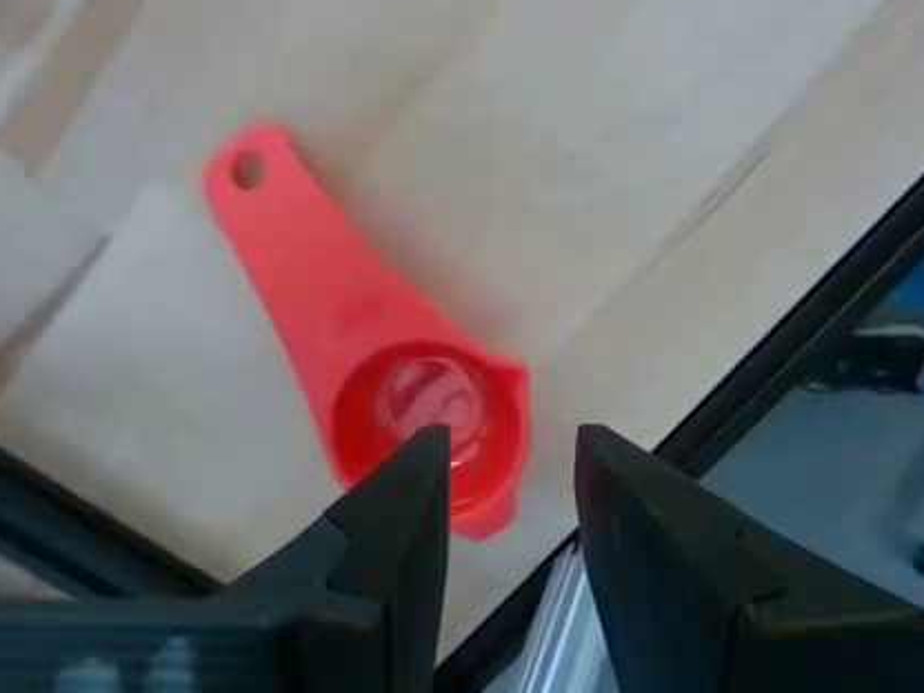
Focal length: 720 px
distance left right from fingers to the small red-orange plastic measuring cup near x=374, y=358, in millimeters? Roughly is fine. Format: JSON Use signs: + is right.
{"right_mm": -35}
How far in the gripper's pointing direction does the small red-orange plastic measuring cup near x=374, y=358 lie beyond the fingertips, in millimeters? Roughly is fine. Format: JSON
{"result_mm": 101}
